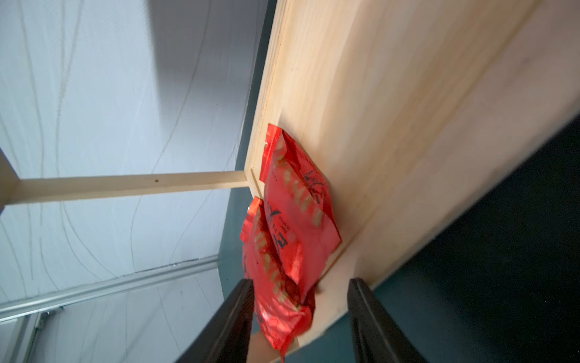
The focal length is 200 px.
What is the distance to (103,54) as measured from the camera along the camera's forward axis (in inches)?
9.25

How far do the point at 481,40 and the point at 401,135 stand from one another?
0.034 metres

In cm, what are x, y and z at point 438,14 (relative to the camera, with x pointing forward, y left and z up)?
(7.1, -5.0, 5.3)

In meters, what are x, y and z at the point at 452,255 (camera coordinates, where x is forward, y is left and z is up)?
(0.086, -0.067, -0.031)

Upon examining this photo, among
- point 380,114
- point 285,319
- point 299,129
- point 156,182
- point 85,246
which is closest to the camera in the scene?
point 380,114

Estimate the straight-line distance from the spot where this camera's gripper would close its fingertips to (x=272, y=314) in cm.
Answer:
4.9

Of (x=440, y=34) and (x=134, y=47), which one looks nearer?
(x=440, y=34)

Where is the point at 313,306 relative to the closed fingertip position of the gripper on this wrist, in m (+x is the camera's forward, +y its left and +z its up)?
(0.030, -0.012, -0.023)

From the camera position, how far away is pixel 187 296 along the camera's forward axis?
57.0 cm

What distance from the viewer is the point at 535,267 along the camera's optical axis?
6.6cm

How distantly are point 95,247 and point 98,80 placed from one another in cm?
37.2

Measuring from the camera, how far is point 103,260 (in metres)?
0.480

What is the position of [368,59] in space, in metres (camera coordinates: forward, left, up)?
(0.098, -0.036, 0.053)

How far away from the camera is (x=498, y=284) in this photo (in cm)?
7.4

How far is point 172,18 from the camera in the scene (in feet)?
0.773

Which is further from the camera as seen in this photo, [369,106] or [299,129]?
[299,129]

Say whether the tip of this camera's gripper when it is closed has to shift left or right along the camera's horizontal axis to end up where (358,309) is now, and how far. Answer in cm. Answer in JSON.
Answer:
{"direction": "right", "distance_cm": 2.4}

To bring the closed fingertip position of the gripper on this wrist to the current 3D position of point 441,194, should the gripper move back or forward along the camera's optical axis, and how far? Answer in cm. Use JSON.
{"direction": "back", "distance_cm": 2.4}

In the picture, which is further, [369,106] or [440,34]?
[369,106]

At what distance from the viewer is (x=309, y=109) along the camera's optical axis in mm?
141

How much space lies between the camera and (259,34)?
0.275 m

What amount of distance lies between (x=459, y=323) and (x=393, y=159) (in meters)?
0.070

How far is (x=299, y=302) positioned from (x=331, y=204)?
5.8cm

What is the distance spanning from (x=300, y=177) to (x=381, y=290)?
0.078 meters

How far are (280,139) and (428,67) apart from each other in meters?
0.098

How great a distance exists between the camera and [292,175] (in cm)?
12.9

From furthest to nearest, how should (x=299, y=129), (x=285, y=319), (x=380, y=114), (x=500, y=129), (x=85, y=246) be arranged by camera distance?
(x=85, y=246) > (x=299, y=129) > (x=285, y=319) > (x=380, y=114) > (x=500, y=129)
